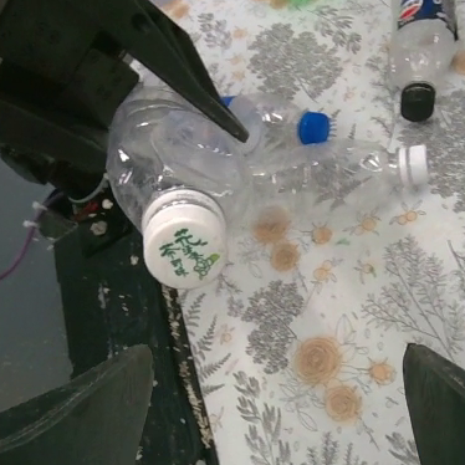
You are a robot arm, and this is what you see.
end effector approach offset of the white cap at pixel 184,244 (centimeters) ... 3.9
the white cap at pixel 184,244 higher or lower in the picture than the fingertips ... higher
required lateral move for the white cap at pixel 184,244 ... left
